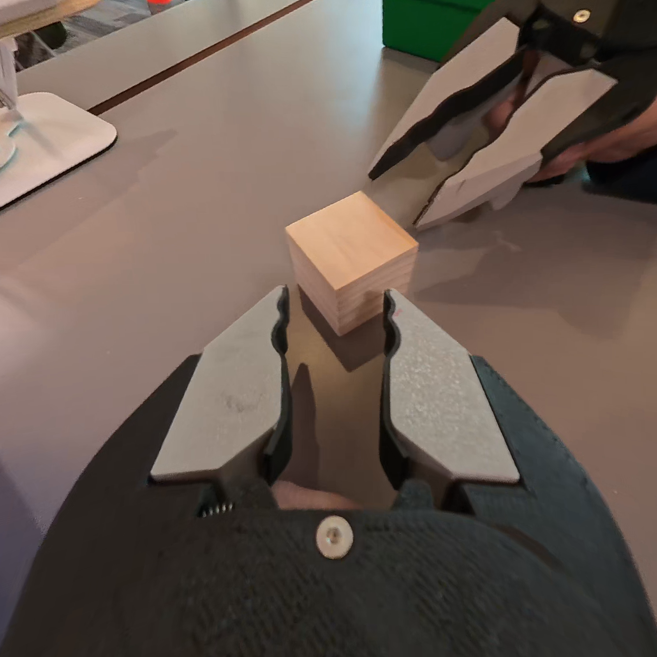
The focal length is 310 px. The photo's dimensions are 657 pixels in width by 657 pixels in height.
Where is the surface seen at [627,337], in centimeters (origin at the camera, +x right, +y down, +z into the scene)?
(17.5, 0.5, 17.8)

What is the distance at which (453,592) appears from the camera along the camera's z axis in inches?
1.76

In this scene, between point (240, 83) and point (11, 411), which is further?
point (240, 83)

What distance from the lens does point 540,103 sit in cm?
14.3

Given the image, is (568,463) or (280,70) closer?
(568,463)

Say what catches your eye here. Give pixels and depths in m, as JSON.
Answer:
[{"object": "pale wooden cube", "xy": [350, 258], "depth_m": 0.155}, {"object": "smooth grey table", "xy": [206, 187], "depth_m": 0.264}]

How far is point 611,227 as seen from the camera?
8.59 inches

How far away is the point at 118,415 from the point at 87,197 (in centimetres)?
20.1

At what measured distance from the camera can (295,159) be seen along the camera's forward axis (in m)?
0.277

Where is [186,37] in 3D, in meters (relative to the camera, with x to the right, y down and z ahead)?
(-0.190, -0.393, 0.415)

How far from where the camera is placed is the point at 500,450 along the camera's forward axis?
6.7 cm

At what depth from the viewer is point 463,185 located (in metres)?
0.155

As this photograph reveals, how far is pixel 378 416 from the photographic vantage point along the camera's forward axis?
0.547ft

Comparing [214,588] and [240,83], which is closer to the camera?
[214,588]

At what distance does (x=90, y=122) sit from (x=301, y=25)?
30.8 centimetres

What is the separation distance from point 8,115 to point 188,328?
34.4 cm

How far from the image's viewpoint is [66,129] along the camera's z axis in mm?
311

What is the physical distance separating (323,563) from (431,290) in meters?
0.179
